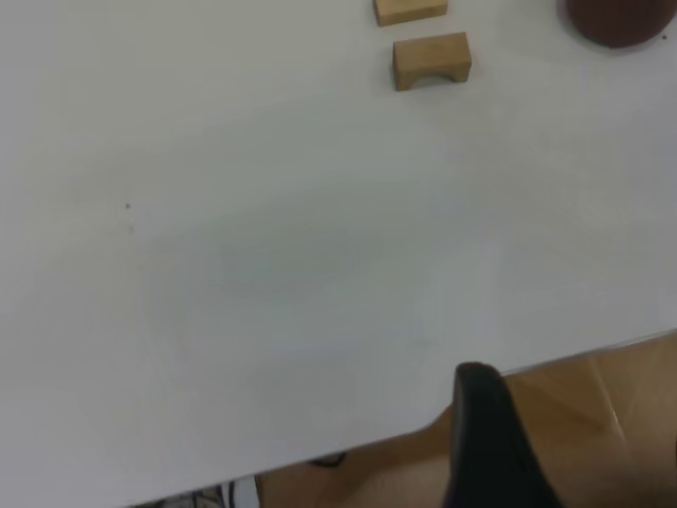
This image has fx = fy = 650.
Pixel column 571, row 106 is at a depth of 552 mm.
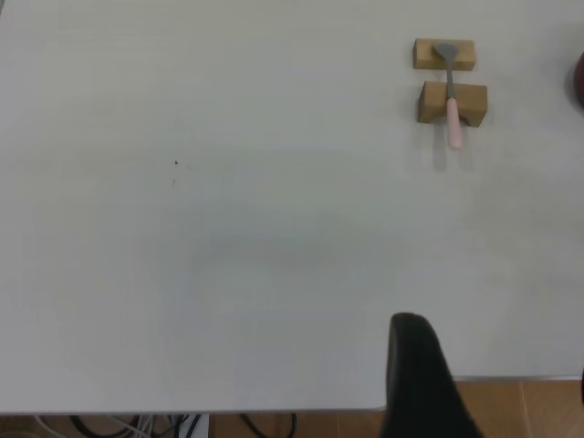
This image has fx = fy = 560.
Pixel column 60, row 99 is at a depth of 595 mm.
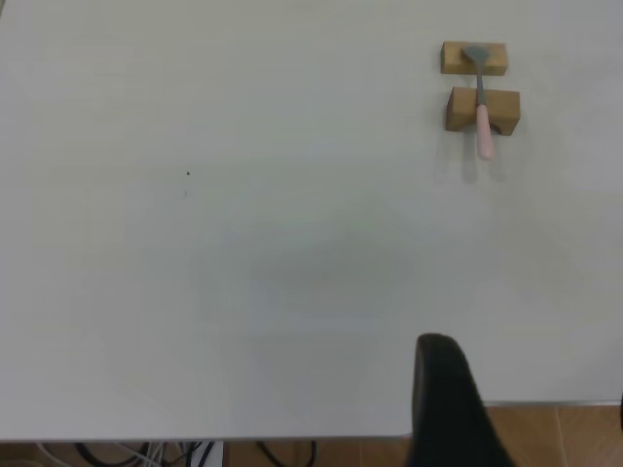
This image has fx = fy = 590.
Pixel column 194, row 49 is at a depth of 627 mm.
